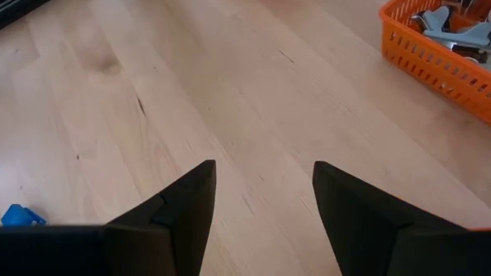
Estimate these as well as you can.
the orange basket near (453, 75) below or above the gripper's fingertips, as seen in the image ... above
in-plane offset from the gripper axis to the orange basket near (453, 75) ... 161 millimeters to the right / 21 millimeters up
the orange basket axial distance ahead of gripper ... 120 millimeters
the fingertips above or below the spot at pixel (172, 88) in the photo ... below
